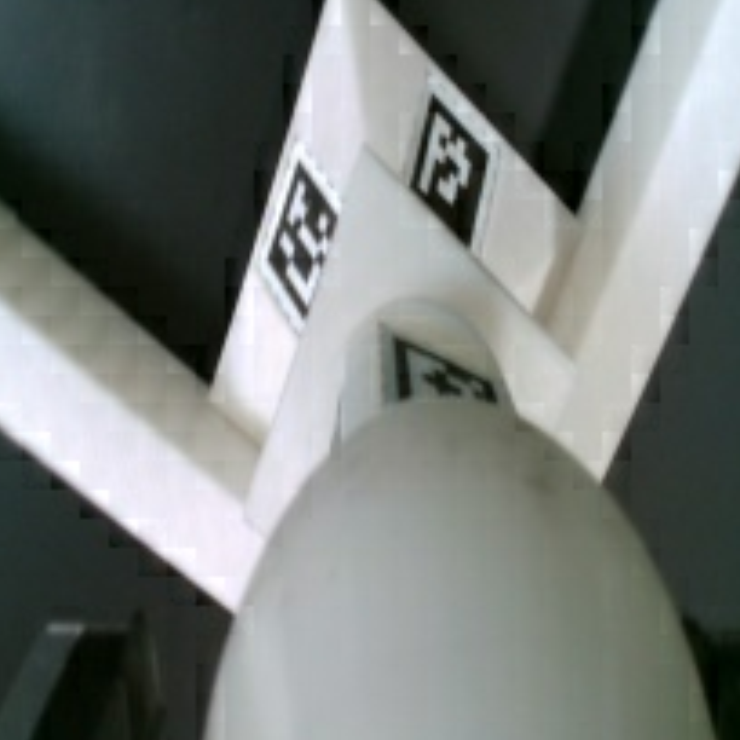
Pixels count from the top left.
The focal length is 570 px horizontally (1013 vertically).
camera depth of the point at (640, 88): 16.7 centimeters
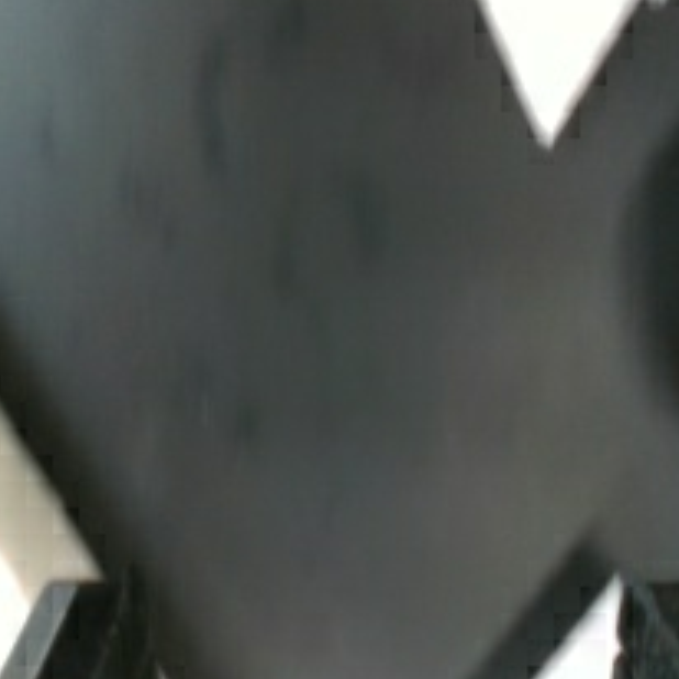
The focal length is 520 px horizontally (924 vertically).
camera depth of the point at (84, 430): 19.3 centimeters
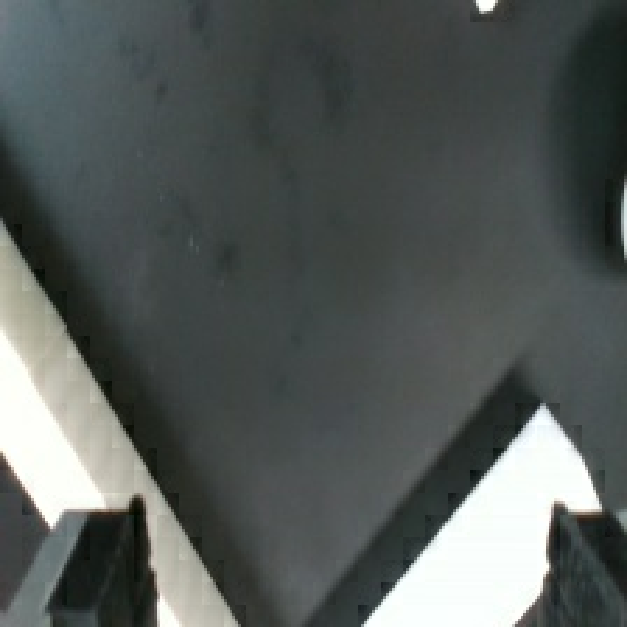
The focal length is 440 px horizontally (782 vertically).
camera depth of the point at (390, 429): 20.6 centimeters
